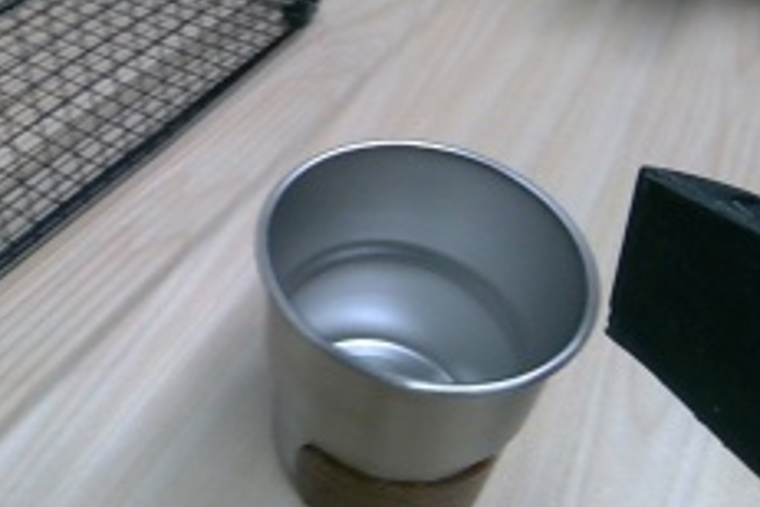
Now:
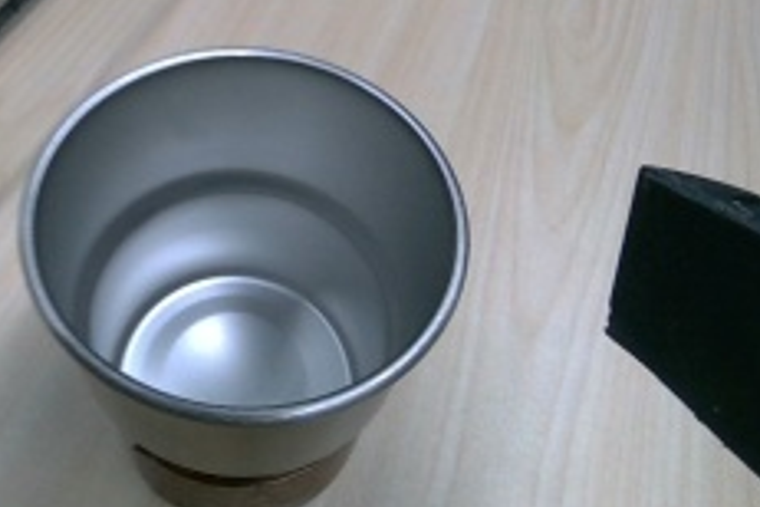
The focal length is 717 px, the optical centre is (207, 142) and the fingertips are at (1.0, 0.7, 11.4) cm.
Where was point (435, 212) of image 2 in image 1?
[570, 284]
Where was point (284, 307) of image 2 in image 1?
[423, 373]
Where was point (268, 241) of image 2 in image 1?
[417, 311]
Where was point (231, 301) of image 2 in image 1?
[380, 361]
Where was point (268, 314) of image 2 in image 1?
[409, 374]
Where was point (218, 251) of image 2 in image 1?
[375, 311]
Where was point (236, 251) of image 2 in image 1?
[389, 317]
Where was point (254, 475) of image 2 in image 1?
[402, 478]
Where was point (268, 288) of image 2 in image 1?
[410, 356]
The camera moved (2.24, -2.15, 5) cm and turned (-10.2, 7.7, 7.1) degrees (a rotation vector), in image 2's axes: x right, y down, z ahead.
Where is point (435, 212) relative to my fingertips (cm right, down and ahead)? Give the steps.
Match in image 1: (570, 284)
Lens distortion: small
Corrected for the turn = (570, 284) rotated by (10.2, -7.7, -7.1) degrees = (458, 114)
Shift in y = 114 - 212 = -98 px
Pixels from centre = 114 - 142 = -28 px
Depth = (focal length × move down - pixels from centre × move ahead) / shift = (717 × (-2.15) - (-28) × 5) / (-98) = (-1541.55 - (-140)) / (-98) = -1401.55 / (-98) = 14.3 cm
Right of the camera = (x - centre x) × depth / focal length = (435 - 207) × 14.3 / 717 = 4.5 cm
Down from the camera = (y - centre y) × depth / focal length = (212 - 142) × 14.3 / 717 = 1.4 cm
Offset = (right, down, depth) - fingertips = (4.5, 1.4, 14.3) - (1.0, 0.7, 11.4) = (3.5, 0.7, 2.9) cm
Would the fingertips close on that exact spot? no
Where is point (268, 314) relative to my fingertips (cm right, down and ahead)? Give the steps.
Match in image 1: (409, 374)
Lens distortion: small
Corrected for the turn = (409, 374) rotated by (10.2, -7.7, -7.1) degrees = (320, 216)
Shift in y = 216 - 314 = -98 px
Pixels from centre = 216 - 142 = 74 px
Depth = (focal length × move down - pixels from centre × move ahead) / shift = (717 × (-2.15) - 74 × 5) / (-98) = (-1541.55 - 370) / (-98) = -1911.55 / (-98) = 19.5 cm
Right of the camera = (x - centre x) × depth / focal length = (268 - 207) × 19.5 / 717 = 1.7 cm
Down from the camera = (y - centre y) × depth / focal length = (314 - 142) × 19.5 / 717 = 4.7 cm
Offset = (right, down, depth) - fingertips = (1.7, 4.7, 19.5) - (1.0, 0.7, 11.4) = (0.7, 4.0, 8.1) cm
Would the fingertips close on that exact spot? no
